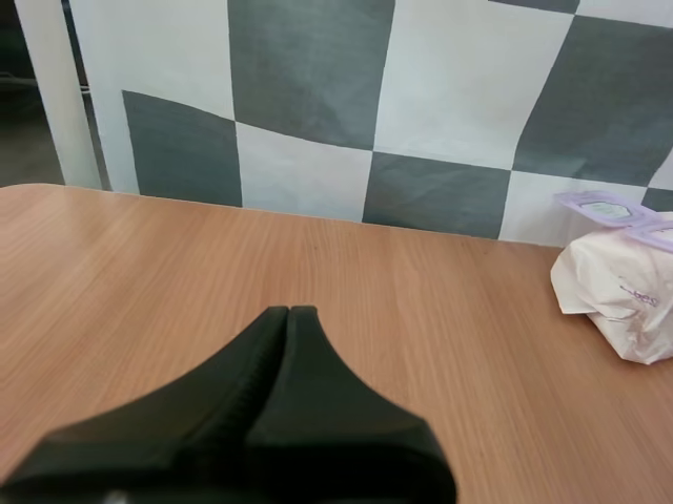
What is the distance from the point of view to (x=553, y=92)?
1.311ft

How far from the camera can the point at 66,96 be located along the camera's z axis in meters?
0.456

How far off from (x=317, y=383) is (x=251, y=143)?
1.367ft

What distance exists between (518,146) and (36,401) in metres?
0.465

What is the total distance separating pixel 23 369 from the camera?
269 millimetres

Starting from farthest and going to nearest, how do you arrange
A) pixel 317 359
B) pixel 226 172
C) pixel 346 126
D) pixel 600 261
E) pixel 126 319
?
pixel 226 172
pixel 346 126
pixel 600 261
pixel 126 319
pixel 317 359

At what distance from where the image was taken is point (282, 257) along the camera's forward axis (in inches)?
16.40

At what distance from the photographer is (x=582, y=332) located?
1.201 feet

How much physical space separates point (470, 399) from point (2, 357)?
0.324 meters

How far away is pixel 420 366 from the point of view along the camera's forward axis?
12.24 inches

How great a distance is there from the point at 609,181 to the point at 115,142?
0.564 meters

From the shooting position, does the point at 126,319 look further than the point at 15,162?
No

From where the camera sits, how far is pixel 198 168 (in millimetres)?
483

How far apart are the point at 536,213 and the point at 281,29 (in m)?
0.335

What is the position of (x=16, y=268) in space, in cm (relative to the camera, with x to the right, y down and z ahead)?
(-29.0, 1.5, 35.8)

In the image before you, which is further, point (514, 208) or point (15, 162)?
point (15, 162)

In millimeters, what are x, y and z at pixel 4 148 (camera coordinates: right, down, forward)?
(-1485, -449, 1774)

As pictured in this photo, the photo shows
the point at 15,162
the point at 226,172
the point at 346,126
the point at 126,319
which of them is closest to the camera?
the point at 126,319

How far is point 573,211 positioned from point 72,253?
52.5cm

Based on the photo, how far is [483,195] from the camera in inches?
18.04

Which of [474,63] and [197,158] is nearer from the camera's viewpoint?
[474,63]

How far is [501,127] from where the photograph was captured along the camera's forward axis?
0.423 m

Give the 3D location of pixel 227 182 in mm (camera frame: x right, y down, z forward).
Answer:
(-138, -82, 487)
